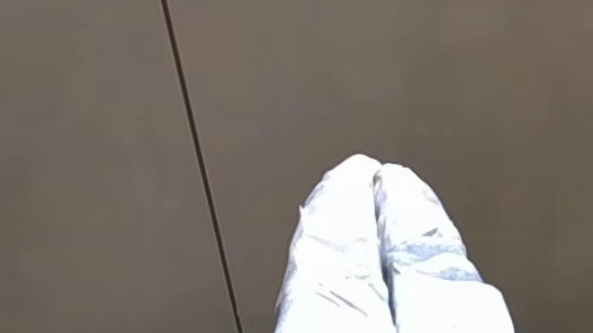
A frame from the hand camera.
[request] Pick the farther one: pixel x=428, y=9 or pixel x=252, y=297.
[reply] pixel x=252, y=297
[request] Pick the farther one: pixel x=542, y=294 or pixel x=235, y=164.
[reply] pixel x=542, y=294
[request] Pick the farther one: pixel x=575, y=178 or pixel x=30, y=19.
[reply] pixel x=575, y=178
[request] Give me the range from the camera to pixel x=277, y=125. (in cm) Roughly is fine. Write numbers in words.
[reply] sixty-seven centimetres
